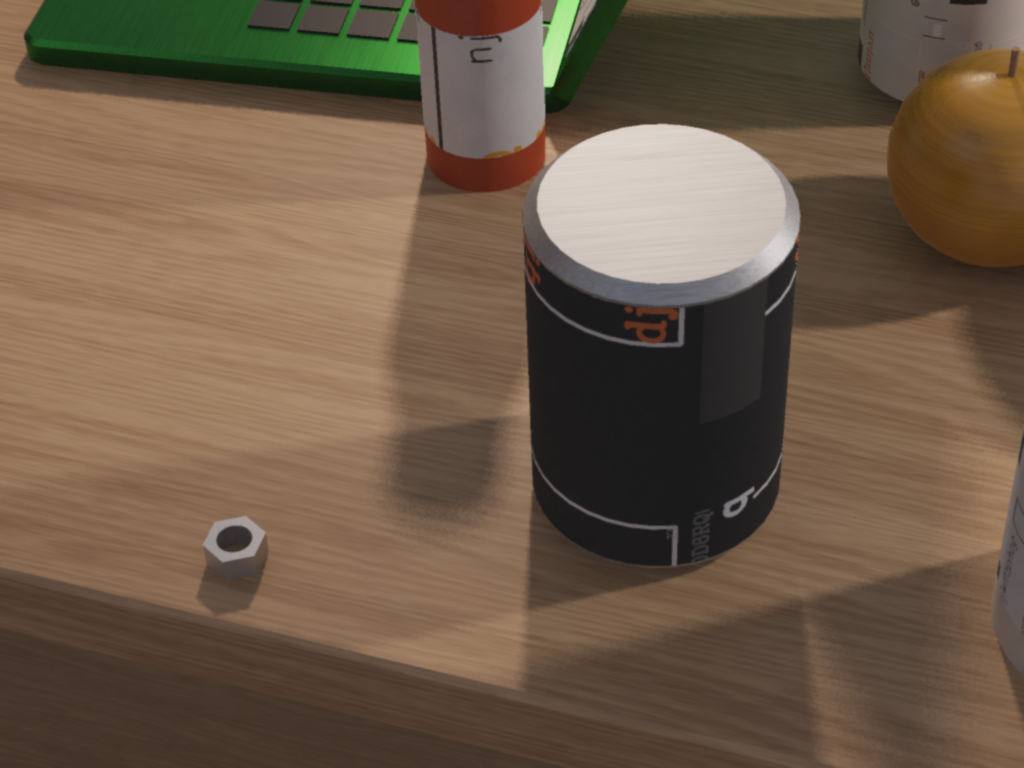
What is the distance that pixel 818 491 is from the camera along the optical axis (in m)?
0.66

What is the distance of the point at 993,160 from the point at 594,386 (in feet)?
0.56

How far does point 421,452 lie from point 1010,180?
20.0cm

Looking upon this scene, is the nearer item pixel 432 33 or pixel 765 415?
pixel 765 415

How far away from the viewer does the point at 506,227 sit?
2.462 ft

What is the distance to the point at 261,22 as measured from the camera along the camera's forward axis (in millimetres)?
819

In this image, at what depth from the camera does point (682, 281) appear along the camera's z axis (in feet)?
1.85

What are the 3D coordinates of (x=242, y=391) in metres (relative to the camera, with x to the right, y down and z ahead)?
(-0.085, 0.002, 0.697)

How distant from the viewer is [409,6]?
32.48 inches

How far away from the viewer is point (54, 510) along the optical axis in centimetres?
66.3

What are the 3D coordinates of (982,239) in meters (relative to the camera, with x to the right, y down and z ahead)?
(0.148, -0.046, 0.696)

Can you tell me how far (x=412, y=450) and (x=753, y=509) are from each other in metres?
0.11

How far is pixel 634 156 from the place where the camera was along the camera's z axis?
60.0 cm

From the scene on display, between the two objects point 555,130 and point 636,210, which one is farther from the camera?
point 555,130

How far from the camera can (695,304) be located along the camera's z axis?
1.849 feet

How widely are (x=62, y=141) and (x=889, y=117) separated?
0.30 m

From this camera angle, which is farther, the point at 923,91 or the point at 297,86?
the point at 297,86
